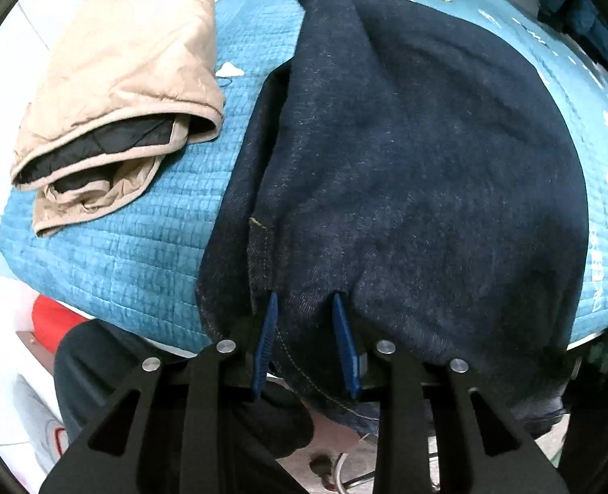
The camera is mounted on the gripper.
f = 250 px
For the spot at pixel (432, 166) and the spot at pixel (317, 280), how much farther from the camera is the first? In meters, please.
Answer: 0.022 meters
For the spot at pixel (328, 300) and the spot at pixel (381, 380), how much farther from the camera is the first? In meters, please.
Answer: 0.049 meters
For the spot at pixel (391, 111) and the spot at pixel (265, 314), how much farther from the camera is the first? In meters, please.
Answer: 0.043 meters
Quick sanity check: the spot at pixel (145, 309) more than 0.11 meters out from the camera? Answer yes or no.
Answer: yes
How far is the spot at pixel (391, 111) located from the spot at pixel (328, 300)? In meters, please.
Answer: 0.126 meters
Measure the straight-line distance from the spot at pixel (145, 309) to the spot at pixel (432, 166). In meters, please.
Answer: 0.225 meters
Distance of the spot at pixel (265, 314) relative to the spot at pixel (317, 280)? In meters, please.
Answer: 0.031 meters
